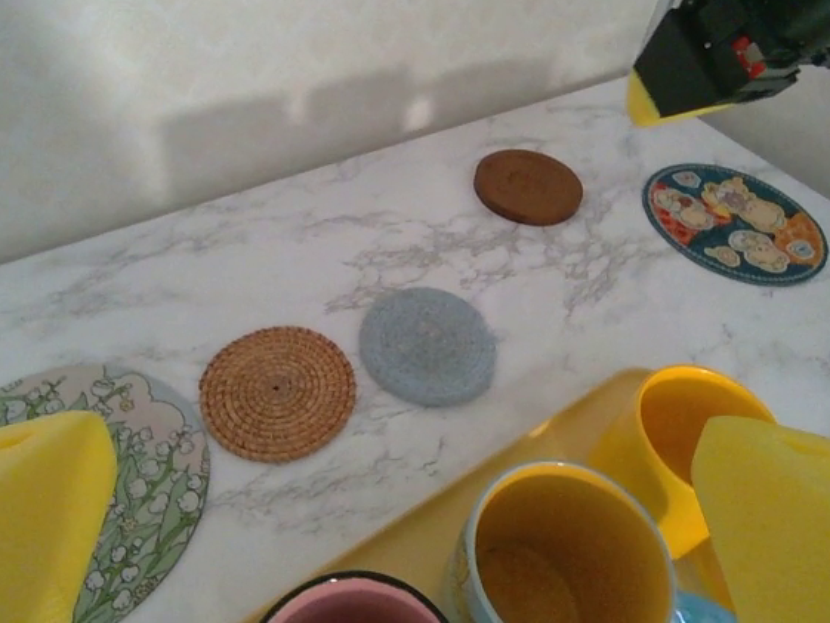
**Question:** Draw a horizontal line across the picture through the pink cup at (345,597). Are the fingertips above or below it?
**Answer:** Above

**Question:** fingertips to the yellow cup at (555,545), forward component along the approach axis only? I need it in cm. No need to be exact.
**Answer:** 13 centimeters

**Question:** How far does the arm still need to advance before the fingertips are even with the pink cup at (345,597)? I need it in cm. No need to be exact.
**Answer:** 6 centimeters

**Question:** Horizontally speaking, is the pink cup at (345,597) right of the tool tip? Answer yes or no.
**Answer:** No

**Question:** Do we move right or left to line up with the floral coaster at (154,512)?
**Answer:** Left

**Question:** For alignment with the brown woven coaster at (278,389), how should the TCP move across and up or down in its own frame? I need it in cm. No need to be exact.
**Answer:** 9 centimeters to the left / 20 centimeters down

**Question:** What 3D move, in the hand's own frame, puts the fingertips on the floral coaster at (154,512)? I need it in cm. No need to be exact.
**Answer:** 15 centimeters to the left / 22 centimeters down / 15 centimeters forward

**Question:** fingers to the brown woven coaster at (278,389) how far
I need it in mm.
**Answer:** 326 millimeters

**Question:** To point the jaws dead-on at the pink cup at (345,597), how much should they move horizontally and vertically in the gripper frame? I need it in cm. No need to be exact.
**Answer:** 2 centimeters to the left / 15 centimeters down

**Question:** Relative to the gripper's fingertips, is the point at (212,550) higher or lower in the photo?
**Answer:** Lower

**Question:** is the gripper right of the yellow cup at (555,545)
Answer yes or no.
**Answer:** No

